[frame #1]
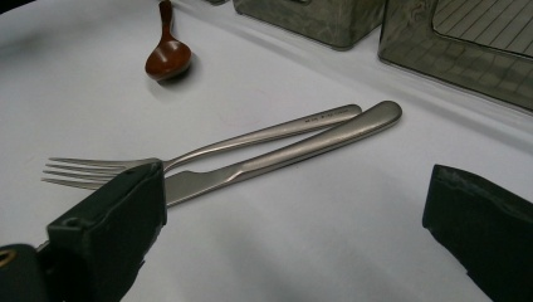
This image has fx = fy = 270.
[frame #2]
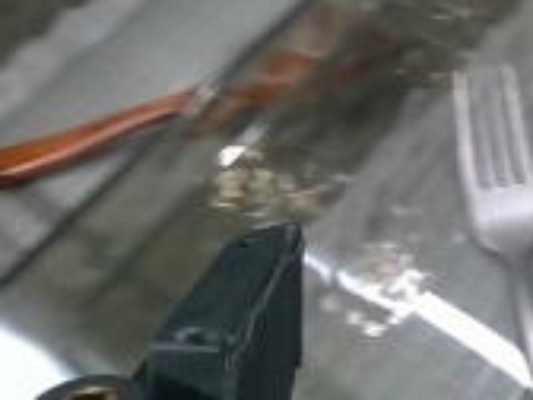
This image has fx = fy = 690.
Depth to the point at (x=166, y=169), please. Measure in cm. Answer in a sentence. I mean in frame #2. It's 17.8 centimetres away.
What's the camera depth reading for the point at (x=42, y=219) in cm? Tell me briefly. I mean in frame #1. 16.7 centimetres, roughly.
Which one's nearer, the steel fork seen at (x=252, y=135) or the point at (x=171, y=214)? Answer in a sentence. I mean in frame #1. Pretty sure it's the point at (x=171, y=214).
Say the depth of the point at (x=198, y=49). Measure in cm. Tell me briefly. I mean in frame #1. Around 26.3 centimetres.
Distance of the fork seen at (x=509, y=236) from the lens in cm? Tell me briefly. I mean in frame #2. Depth: 21.5 centimetres.
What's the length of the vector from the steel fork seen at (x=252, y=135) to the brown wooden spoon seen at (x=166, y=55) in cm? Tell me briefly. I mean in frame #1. Close to 11.7 centimetres.
